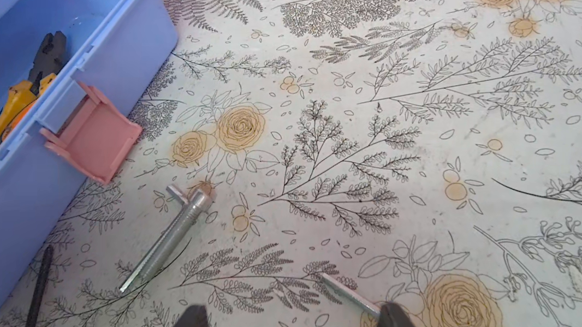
If this photo were flipped horizontally, which side would the pink latch at pixel (93, 142) be on, left or right?
Answer: right
After exchanging the two side halves of this picture, would the right half contain the pink latch at pixel (93, 142)?
Answer: yes
